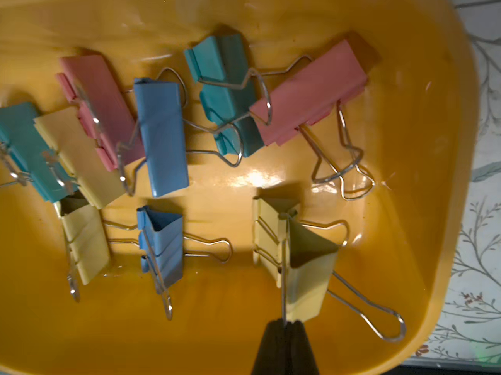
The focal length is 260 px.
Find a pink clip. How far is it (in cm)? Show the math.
Pixel: (86, 80)
Endpoints: (78, 118), (122, 96)
Span in the image = √((122 − 78)² + (118 − 96)²) = 49 px
True span ≈ 2.4 cm
Distance from the camera = focal length × true span / span in the image = 260 × 2.4 / 49 = 12.7 cm
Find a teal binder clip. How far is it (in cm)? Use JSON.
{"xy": [9, 121], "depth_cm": 13.3}
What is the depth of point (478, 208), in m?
0.158
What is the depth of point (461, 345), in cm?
20.9
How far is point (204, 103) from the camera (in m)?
0.132
